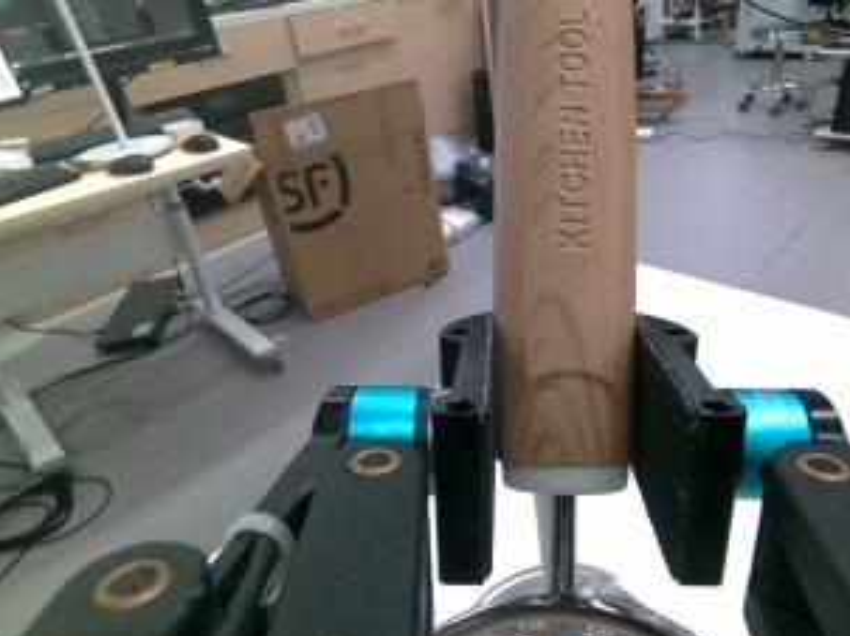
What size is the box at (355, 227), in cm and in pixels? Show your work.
Physical span ≈ 62.6 cm
Edge pixels: (329, 100), (370, 298)
Apparent span = √((370 - 329)² + (298 - 100)²) = 202 px
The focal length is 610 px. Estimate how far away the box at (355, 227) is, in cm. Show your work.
Distance = focal length · physical span / apparent span = 610 · 62.6 / 202 = 189.0 cm
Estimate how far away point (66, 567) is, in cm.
122.9
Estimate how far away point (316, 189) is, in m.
1.786
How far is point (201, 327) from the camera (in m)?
1.979
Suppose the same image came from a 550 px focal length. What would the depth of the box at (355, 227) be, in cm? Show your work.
Distance = focal length · physical span / apparent span = 550 · 62.6 / 202 = 170.4 cm
